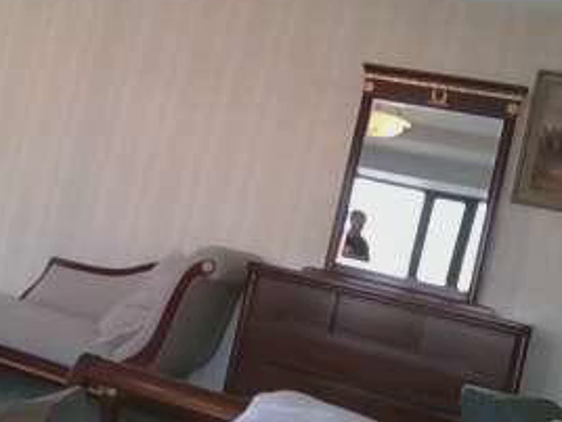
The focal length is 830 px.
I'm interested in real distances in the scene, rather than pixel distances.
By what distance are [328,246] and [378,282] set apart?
0.916ft

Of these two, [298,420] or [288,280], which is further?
[288,280]

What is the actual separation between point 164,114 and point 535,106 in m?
1.756

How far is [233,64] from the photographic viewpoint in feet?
13.363

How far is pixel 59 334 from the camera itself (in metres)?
3.468

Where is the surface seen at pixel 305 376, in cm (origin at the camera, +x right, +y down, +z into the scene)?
(9.3, 66.8, 335.4)

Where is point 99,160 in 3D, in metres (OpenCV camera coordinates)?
(-0.935, -0.260, 4.201)

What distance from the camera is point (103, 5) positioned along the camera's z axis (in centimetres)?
428.7

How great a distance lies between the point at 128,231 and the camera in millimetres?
4121

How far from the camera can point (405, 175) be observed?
377.1cm

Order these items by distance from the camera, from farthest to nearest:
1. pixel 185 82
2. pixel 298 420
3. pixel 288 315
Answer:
pixel 185 82, pixel 288 315, pixel 298 420

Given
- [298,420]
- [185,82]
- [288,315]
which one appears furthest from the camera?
[185,82]

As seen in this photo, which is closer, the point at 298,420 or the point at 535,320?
the point at 298,420

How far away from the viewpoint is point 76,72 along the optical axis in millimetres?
4287

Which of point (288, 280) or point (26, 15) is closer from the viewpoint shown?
point (288, 280)

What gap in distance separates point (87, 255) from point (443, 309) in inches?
73.27

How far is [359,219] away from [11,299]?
1.758 metres

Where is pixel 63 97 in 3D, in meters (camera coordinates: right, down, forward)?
(-1.145, -0.597, 4.290)

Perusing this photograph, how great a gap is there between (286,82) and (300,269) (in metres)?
0.959

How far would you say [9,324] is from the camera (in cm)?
352.2

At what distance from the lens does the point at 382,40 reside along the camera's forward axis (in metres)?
3.902

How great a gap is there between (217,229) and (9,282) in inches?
46.24

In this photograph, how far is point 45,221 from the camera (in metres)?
4.246
